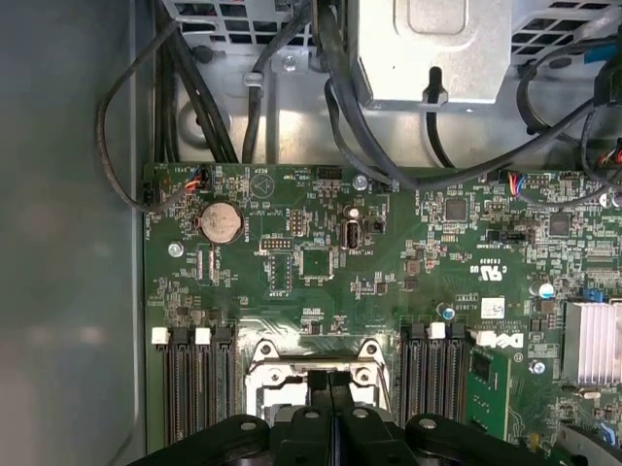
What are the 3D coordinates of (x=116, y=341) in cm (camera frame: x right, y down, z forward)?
(-8.7, 4.7, 17.3)

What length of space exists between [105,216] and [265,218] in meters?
0.074

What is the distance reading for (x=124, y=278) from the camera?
0.182m

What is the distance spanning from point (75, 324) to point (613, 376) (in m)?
0.260

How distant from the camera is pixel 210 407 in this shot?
0.658 feet

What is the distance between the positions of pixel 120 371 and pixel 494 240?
19.7cm

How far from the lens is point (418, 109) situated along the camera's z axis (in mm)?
128

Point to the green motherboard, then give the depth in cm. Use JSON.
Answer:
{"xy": [293, 208], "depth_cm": 20.0}

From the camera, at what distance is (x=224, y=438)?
9.9 centimetres

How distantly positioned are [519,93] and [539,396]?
0.163 m

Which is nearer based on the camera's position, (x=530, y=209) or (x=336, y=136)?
(x=336, y=136)

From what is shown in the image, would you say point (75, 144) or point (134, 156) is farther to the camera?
point (134, 156)

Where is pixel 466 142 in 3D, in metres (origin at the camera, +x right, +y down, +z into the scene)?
(0.088, -0.053, 0.216)

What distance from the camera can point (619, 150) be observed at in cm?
20.0

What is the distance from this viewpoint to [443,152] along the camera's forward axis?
202 millimetres

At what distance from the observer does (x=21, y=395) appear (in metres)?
0.111

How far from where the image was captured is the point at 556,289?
0.686ft

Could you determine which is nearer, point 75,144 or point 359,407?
point 359,407
